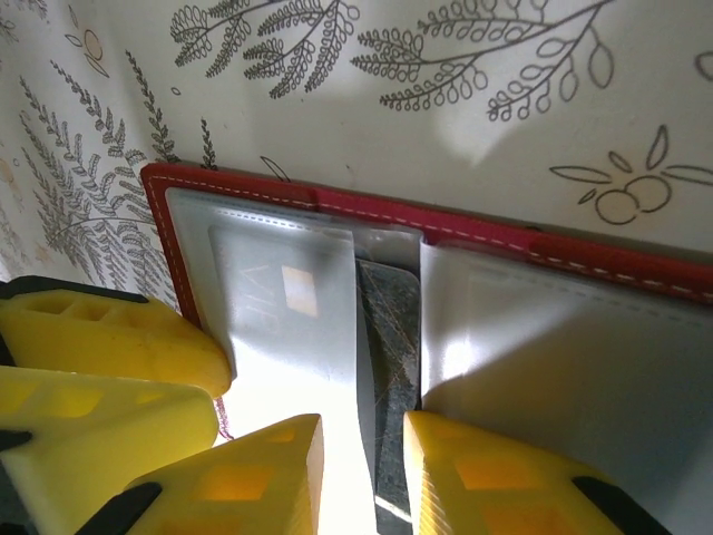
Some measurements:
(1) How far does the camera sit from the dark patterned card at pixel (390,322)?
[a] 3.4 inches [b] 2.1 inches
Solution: a
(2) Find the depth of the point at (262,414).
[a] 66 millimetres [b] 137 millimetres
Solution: b
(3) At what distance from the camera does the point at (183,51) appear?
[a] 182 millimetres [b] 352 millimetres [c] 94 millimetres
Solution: c
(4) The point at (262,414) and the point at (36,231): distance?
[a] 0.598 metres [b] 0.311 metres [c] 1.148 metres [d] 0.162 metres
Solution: d
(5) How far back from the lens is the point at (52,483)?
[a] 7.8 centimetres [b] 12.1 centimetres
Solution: a
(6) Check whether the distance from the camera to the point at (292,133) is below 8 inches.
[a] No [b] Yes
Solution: b
